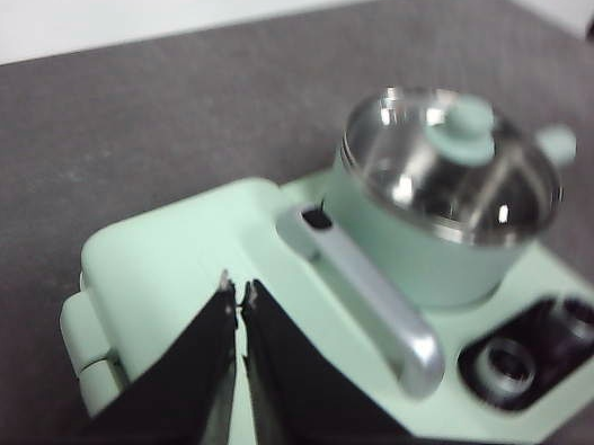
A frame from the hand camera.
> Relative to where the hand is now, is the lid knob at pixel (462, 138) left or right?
right
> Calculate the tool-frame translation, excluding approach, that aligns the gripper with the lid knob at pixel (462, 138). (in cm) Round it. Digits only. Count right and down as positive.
[15, 3]
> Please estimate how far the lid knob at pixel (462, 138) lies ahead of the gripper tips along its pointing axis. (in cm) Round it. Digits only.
24
